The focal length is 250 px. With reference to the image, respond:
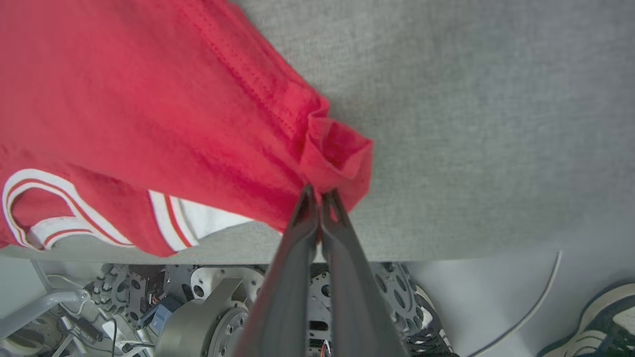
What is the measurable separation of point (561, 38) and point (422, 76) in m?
0.05

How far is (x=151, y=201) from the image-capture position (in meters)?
0.15

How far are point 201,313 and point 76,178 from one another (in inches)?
12.45

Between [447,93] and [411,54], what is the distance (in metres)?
0.02

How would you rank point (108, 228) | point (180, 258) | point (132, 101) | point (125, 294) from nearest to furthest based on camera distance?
point (132, 101)
point (108, 228)
point (180, 258)
point (125, 294)

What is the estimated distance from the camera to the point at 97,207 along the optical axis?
15.7 centimetres

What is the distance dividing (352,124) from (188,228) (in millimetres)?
121

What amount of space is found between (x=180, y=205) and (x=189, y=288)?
45.8 centimetres

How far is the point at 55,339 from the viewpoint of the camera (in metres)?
0.93

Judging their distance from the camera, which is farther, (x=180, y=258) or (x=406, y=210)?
(x=180, y=258)

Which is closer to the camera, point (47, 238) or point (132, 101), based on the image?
point (132, 101)

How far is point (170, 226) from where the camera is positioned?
0.15 m

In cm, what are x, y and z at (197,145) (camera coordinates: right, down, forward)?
(-6.2, -1.6, 12.7)

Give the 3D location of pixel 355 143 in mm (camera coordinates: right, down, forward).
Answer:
(18, -15, 110)

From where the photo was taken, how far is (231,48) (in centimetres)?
10.9

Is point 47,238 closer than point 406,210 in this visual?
No

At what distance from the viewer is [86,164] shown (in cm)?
14.5

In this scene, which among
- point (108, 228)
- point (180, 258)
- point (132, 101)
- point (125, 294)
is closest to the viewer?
point (132, 101)

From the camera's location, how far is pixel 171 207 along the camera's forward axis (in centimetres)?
14.8

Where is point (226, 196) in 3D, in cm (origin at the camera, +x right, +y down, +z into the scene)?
(-4.8, 1.1, 13.0)

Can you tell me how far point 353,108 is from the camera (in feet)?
0.37

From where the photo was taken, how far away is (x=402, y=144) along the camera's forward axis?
0.380ft

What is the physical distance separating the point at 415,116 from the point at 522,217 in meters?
0.08
